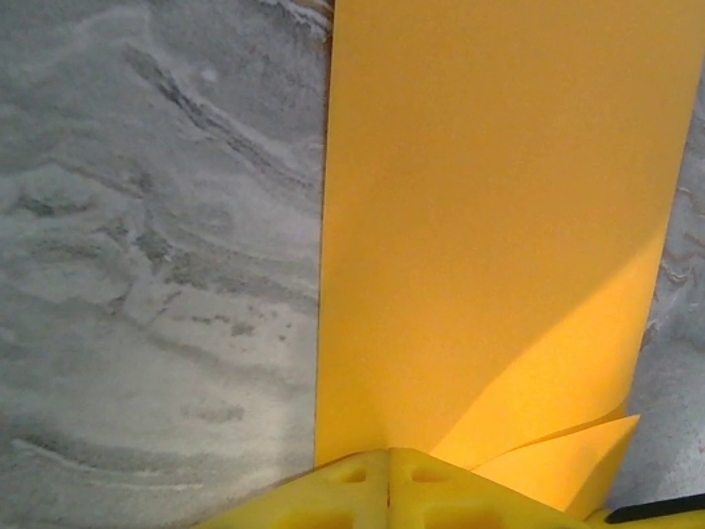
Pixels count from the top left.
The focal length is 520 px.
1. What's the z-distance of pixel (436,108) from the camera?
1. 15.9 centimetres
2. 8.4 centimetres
2. 8.4 centimetres
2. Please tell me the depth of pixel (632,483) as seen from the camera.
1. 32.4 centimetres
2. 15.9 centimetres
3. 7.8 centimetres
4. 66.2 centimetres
2. 15.9 centimetres
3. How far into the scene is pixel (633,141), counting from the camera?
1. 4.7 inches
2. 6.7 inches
1. 4.7 inches
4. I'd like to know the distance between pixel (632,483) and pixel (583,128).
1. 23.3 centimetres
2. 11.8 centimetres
2. 11.8 centimetres
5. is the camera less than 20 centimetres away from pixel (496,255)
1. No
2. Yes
2. Yes
